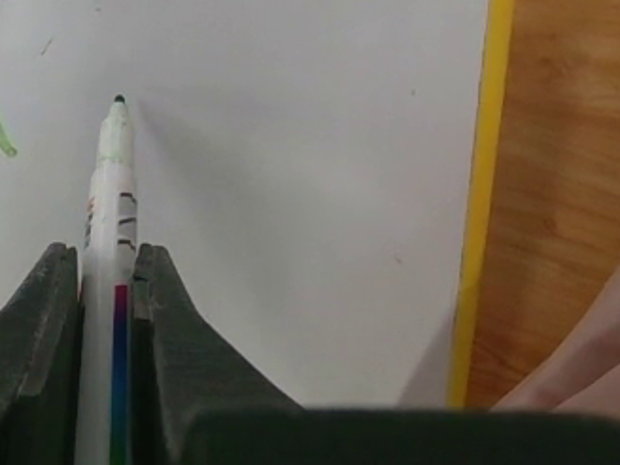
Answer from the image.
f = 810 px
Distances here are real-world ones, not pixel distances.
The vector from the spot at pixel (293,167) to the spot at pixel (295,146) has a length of 6 millimeters.
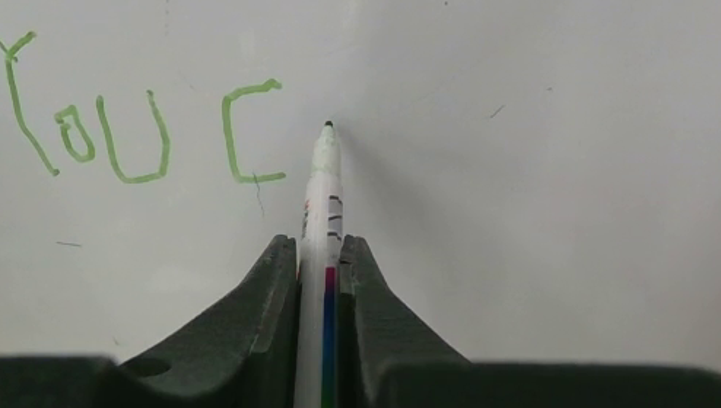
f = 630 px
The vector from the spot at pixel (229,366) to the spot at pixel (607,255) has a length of 171 millimeters.
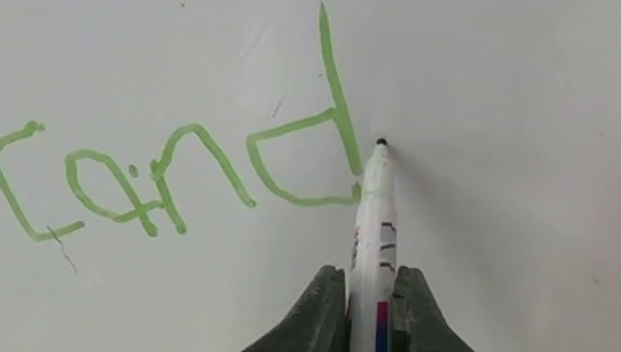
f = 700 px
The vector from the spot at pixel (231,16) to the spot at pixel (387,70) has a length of 42 millimeters.
